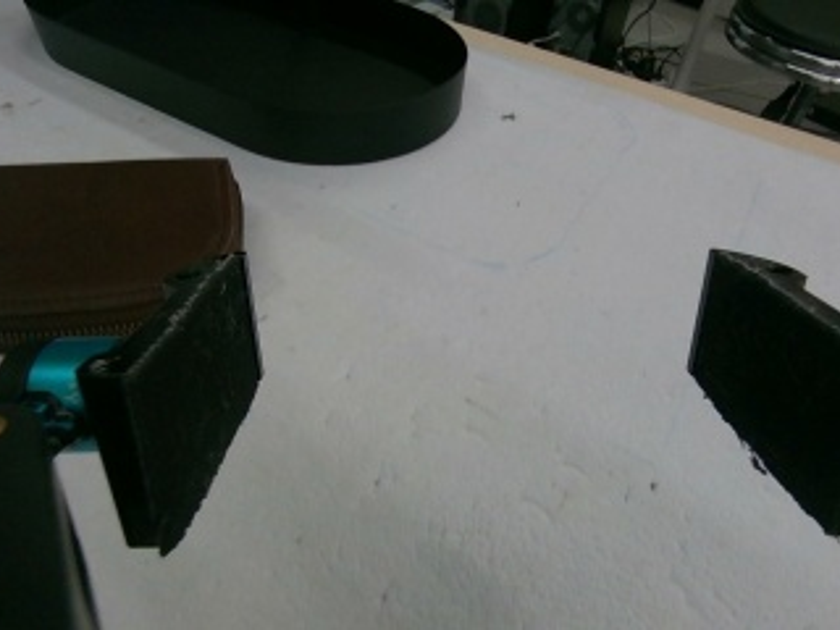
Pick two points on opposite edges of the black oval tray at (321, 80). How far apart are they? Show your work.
True span ≈ 21.3 cm
Opposite edges: (95, 81), (463, 81)
Span in pixels = 463 − 95 = 368 px
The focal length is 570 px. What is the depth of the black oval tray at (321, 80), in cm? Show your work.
Depth = focal length × true span ÷ span in pixels = 570 × 21.3 ÷ 368 = 33.0 cm
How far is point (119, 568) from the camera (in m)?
0.15
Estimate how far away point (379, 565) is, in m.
0.16
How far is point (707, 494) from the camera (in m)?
0.18
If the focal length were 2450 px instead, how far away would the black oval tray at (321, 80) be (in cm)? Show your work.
Depth = focal length × true span ÷ span in pixels = 2450 × 21.3 ÷ 368 = 141.8 cm
